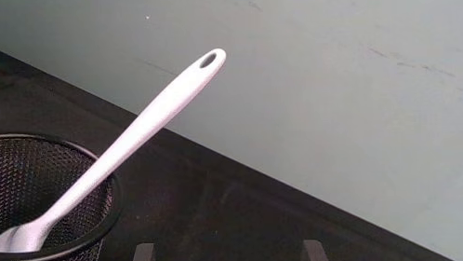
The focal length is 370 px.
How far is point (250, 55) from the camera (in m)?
0.70
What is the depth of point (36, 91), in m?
0.43
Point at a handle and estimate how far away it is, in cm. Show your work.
Location: (191, 80)
Edge pixels: (43, 223), (223, 51)
Apparent span = √((223 − 43)² + (223 − 51)²) = 249 px
True span ≈ 13.2 cm
Depth = focal length × true span ÷ apparent span = 370 × 13.2 ÷ 249 = 19.6 cm
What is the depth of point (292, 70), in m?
0.69
